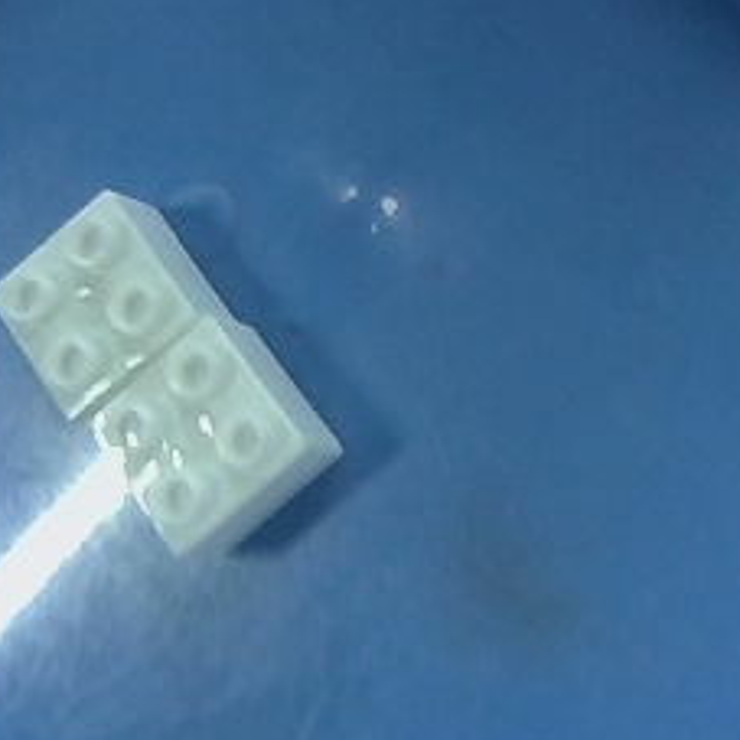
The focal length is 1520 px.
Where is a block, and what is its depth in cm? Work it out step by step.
Pixel: (220, 435)
Opposite edges: (153, 361), (267, 513)
Size in pixels = sqrt((267 - 153)^2 + (513 - 361)^2) = 190 px
Physical size: about 3.4 cm
Distance from the camera = focal length * physical size / size in pixels = 1520 * 3.4 / 190 = 27.2 cm
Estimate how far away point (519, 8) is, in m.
0.289
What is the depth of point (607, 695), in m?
0.264
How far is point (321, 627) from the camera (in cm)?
28.0
